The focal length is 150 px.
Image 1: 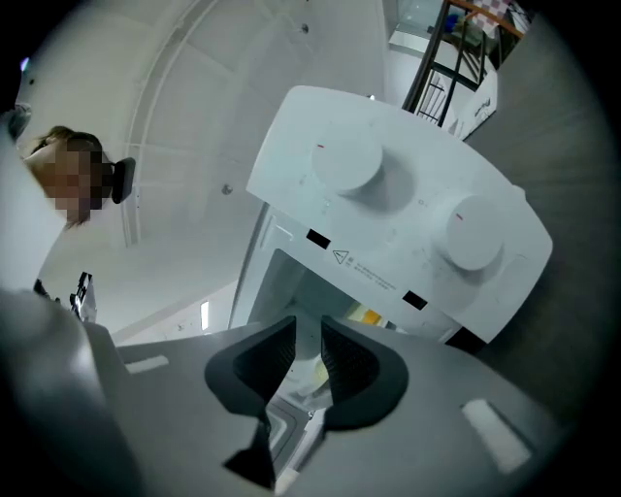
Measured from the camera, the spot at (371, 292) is 0.12 metres away.
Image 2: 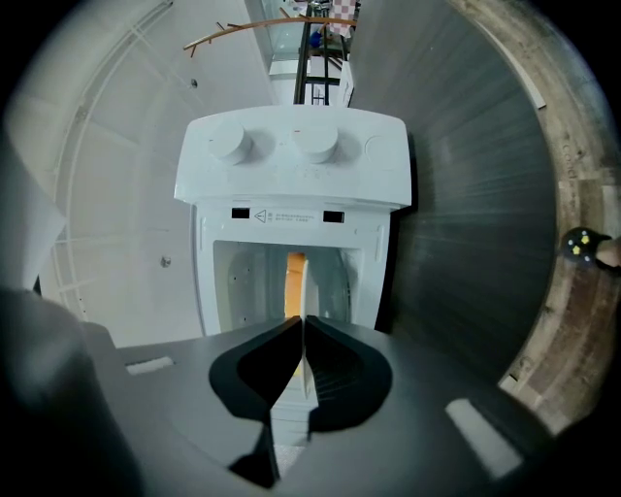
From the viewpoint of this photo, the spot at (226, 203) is 0.14 metres away.
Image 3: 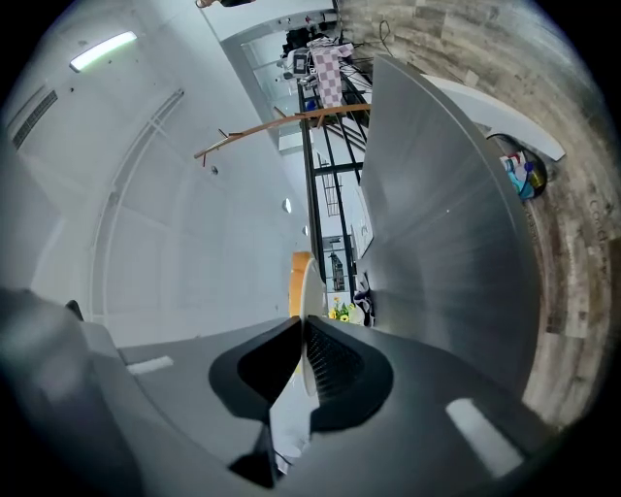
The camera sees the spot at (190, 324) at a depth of 2.17 metres.
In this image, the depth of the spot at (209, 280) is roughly 2.85 metres.
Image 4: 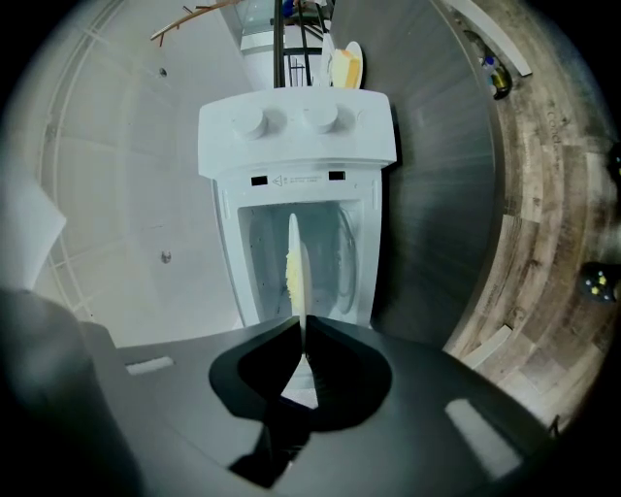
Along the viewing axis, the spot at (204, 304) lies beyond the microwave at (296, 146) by 2.04 metres.
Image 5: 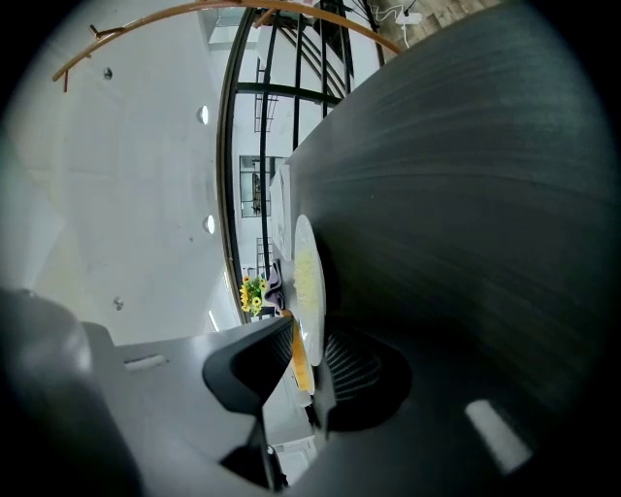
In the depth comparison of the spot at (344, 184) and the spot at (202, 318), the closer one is the spot at (344, 184).
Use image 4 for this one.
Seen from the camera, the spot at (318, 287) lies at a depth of 0.49 metres.
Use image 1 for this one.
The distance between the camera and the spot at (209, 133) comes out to 1.77 metres.
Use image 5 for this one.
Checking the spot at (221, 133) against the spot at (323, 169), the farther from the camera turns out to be the spot at (221, 133).
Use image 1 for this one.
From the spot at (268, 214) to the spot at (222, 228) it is 3.20 metres.
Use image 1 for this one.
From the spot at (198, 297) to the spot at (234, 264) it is 0.81 metres.
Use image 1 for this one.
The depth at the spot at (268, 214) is 0.15 metres.
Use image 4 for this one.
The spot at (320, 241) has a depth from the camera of 0.46 metres.
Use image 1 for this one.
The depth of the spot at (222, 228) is 2.83 metres.
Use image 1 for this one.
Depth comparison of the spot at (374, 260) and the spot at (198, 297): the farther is the spot at (198, 297).
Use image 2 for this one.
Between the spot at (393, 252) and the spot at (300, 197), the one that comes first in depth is the spot at (300, 197).
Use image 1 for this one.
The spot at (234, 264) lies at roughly 2.35 metres from the camera.
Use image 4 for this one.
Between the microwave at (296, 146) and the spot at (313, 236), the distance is 0.32 metres.
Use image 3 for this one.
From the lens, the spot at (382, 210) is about 0.30 metres away.
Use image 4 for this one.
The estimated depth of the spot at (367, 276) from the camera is 0.23 metres.
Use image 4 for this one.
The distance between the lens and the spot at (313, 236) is 0.45 metres.
